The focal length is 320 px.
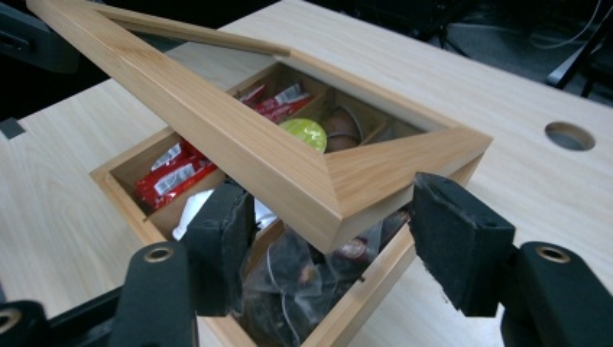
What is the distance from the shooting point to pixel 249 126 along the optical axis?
100 mm

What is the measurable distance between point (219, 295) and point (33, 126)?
49.6 centimetres

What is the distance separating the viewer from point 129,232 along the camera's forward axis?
305mm

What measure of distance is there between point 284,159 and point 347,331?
0.492 feet

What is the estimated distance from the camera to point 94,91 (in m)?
0.462

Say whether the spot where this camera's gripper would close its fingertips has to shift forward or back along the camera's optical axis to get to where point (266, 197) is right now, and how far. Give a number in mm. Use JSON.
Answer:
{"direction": "back", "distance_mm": 25}

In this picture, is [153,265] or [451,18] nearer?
[153,265]

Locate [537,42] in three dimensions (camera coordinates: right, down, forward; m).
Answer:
(1.217, -0.687, 1.641)

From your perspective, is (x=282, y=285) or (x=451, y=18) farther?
(x=451, y=18)

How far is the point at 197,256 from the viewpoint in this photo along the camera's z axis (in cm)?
7.0

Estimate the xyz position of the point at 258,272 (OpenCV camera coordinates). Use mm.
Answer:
(-33, 68, 214)

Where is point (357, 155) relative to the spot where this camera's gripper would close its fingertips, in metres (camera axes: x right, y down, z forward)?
(0.010, -0.013, 0.003)

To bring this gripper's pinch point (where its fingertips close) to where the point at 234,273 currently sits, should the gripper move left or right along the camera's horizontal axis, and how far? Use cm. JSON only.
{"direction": "left", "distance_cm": 2.6}

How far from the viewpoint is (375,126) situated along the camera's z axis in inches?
11.65

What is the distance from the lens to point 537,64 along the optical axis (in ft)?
4.974

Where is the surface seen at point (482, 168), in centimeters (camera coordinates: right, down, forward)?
(18.9, -0.5, 33.5)

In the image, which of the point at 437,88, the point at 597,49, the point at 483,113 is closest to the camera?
the point at 483,113

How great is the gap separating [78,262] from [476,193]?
1.269ft

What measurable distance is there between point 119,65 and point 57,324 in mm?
109

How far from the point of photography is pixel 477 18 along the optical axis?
184.2 centimetres

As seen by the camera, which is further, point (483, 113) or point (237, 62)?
point (483, 113)

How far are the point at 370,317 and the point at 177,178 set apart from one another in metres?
0.187

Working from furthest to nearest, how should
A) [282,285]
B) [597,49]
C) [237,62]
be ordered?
[597,49] > [237,62] > [282,285]

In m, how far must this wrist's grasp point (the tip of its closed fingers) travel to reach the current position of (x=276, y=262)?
0.119

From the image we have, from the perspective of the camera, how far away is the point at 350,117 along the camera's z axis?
12.05 inches

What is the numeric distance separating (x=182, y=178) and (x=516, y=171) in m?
0.331

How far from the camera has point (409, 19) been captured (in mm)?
1643
